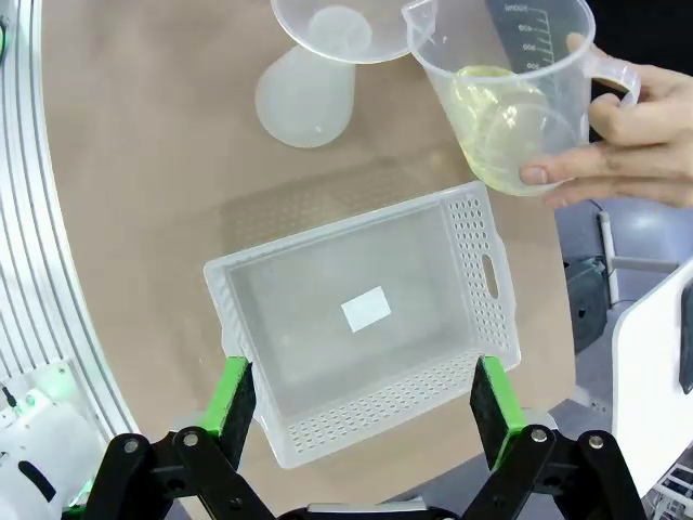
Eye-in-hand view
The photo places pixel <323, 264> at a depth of 42.2 centimetres.
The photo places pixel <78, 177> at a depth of 34.4 centimetres.
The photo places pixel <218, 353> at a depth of 39.6 centimetres.
